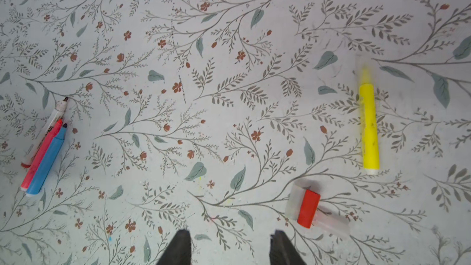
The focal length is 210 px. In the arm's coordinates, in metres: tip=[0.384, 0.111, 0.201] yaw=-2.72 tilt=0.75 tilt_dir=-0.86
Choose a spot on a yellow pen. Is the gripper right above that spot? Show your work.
Yellow pen: at (371, 164)
Going straight down, the gripper lands at: (267, 200)
Error right in the image ≈ 0.117 m
Error up in the image ≈ 0.039 m
Image right, in the arm's axes = (cos(yaw), sin(yaw)) = (cos(-2.72), sin(-2.72)) = (-0.912, -0.409)
Image up, in the arm's axes = (-sin(yaw), cos(yaw)) = (0.409, -0.912)
Move = error right * image right + error up * image up = 0.117 * (-0.912, -0.409) + 0.039 * (0.409, -0.912) = (-0.091, -0.083) m
Goal = tip + move = (0.384, 0.111) + (-0.091, -0.083) = (0.293, 0.028) m
Distance to move = sqrt((-0.091)^2 + (-0.083)^2) = 0.123 m
Lined up (within 0.02 m)? 0.123 >= 0.02, so no
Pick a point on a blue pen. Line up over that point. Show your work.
Blue pen: at (56, 144)
Going straight down, the gripper lands at: (267, 200)
Error right in the image ≈ -0.344 m
Error up in the image ≈ 0.079 m
Image right, in the arm's axes = (cos(yaw), sin(yaw)) = (cos(-2.72), sin(-2.72)) = (-0.912, -0.409)
Image up, in the arm's axes = (-sin(yaw), cos(yaw)) = (0.409, -0.912)
Move = error right * image right + error up * image up = -0.344 * (-0.912, -0.409) + 0.079 * (0.409, -0.912) = (0.346, 0.069) m
Goal = tip + move = (0.384, 0.111) + (0.346, 0.069) = (0.730, 0.180) m
Distance to move = sqrt(0.346^2 + 0.069^2) = 0.353 m
Lined up to begin with (within 0.02 m)? 0.353 >= 0.02, so no
